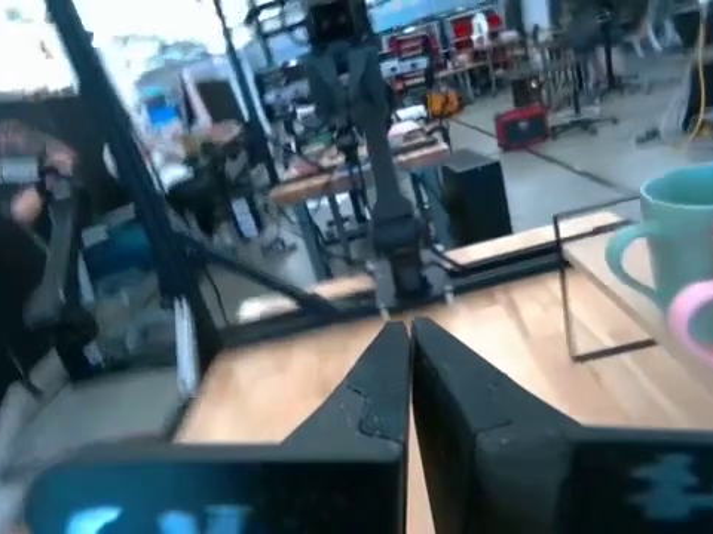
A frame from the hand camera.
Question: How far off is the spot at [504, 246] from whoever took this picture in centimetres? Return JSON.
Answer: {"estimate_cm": 88.9}

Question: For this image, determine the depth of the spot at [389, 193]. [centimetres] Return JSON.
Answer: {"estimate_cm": 73.0}

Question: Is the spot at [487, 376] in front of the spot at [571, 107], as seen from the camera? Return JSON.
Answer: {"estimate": true}

